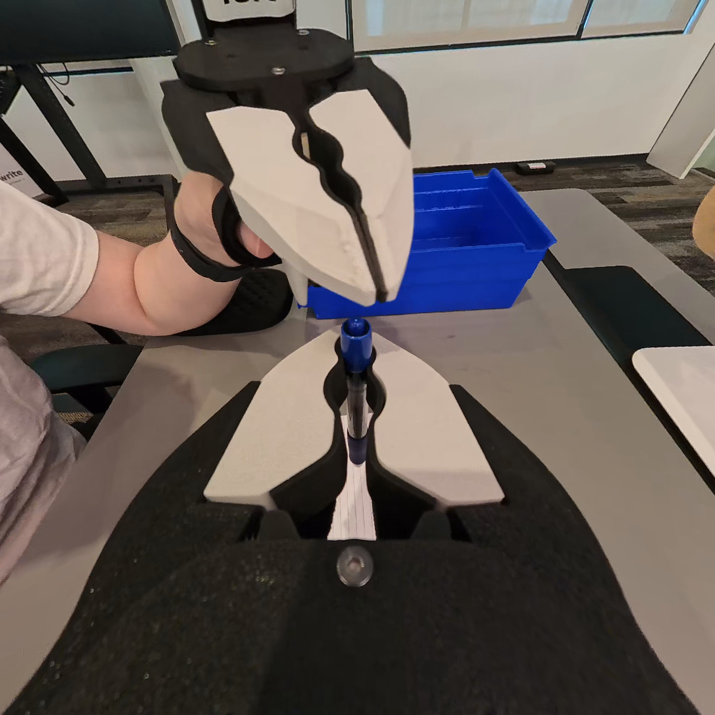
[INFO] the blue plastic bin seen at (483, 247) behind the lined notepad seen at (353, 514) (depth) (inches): 2.7
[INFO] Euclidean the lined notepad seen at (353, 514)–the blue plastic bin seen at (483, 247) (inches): 11.6
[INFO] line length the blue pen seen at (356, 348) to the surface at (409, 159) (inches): 2.6
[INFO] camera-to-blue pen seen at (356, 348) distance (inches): 4.0
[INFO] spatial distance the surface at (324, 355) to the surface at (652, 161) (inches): 150.1
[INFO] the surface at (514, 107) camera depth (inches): 89.6
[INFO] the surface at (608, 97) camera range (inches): 88.6
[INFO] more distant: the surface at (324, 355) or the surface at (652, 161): surface at (652, 161)
